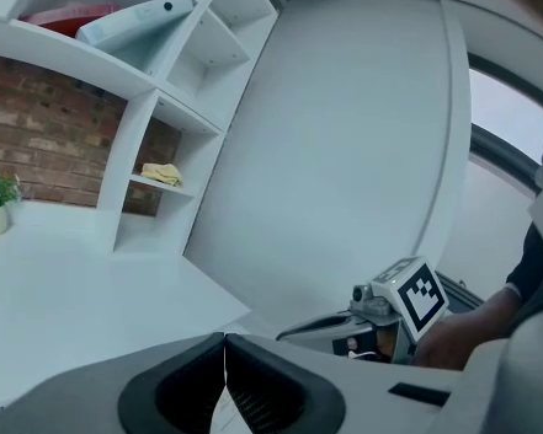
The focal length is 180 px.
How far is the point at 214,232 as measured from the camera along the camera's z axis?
3.333ft

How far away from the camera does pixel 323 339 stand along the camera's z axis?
0.166 metres

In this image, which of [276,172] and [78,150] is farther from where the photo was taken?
[276,172]

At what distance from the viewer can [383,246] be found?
693 mm

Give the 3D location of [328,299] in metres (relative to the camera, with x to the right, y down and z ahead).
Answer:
(0.246, 0.332, 0.737)

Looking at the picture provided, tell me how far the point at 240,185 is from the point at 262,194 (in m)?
0.149

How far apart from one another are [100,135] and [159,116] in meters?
0.243

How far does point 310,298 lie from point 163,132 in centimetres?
98.6

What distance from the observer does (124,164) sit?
1.338 ft

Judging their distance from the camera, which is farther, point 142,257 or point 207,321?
point 142,257

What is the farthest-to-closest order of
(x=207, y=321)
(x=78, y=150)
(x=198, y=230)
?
1. (x=198, y=230)
2. (x=78, y=150)
3. (x=207, y=321)

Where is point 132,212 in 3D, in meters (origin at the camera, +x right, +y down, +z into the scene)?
(-0.632, -0.040, 0.705)

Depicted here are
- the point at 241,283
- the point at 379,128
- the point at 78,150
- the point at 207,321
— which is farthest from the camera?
the point at 241,283

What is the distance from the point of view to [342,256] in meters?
0.747

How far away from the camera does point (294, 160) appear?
0.892 m

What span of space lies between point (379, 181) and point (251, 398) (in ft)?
2.731

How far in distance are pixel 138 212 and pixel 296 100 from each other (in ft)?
3.196

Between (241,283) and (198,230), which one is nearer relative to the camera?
(241,283)

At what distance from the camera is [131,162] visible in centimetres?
40.3

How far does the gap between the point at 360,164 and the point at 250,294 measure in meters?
0.769

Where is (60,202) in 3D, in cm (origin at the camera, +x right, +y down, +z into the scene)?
(-75.5, -8.8, 41.4)

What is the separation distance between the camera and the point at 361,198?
2.476ft

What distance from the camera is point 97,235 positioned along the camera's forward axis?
45.4 centimetres
